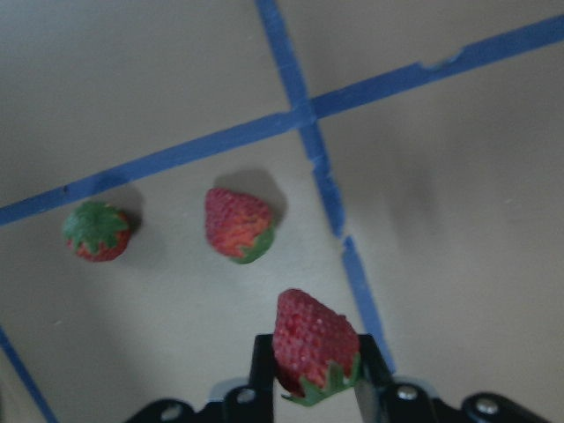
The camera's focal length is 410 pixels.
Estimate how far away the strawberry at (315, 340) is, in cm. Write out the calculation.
Actual size ≈ 3.3 cm
Edge pixels: (313, 297), (319, 400)
Size in the image = √((319 − 313)² + (400 − 297)²) = 103 px
Distance from the camera = focal length × actual size ÷ size in the image = 410 × 3.3 ÷ 103 = 13.1 cm
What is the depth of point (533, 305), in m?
0.20
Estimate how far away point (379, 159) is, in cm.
18.7
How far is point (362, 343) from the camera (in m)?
0.15
